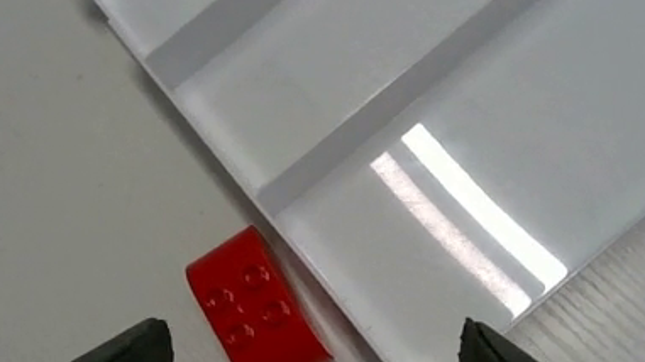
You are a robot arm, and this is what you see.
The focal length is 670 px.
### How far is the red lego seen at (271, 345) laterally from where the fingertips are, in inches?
It comes to 0.8in left.

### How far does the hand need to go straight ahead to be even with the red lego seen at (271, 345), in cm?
5.1cm ahead.

